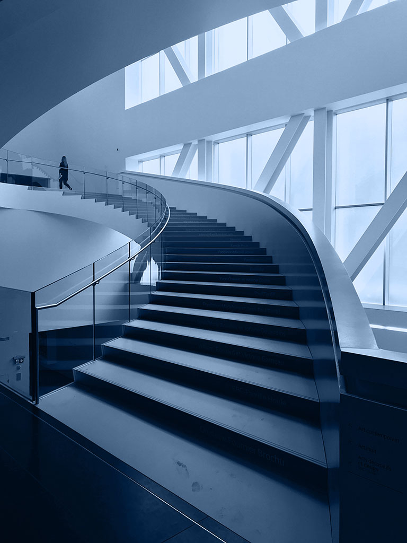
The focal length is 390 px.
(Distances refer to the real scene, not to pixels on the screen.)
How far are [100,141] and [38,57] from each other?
1402 centimetres

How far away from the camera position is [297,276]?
16.2 feet

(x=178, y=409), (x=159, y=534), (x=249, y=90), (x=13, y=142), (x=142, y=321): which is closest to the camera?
(x=159, y=534)

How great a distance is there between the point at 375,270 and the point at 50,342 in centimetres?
954

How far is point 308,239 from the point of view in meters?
4.48

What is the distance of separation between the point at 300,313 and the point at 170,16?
3.89 metres

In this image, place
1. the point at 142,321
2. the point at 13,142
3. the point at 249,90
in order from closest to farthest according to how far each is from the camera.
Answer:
the point at 142,321 → the point at 249,90 → the point at 13,142

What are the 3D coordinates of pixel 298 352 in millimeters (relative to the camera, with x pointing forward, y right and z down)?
(3789, 917, 779)

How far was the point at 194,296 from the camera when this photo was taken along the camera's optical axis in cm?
550

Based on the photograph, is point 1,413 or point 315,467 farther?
point 1,413

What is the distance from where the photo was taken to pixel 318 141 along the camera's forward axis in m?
11.0

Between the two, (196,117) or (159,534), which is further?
(196,117)

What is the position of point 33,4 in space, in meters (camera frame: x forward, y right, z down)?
(3.66, -1.58, -2.48)

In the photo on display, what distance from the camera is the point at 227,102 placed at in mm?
12977

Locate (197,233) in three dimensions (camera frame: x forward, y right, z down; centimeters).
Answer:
(880, -12, -86)

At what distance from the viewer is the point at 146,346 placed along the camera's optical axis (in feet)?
15.5

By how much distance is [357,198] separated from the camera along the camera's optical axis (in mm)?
11305

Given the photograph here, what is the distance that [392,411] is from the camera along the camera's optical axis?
155 centimetres

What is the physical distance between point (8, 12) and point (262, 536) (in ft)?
15.4

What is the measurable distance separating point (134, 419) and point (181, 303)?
2211 mm

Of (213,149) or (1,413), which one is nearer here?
(1,413)

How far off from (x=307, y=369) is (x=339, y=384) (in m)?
1.80

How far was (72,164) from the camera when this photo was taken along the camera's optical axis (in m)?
18.9
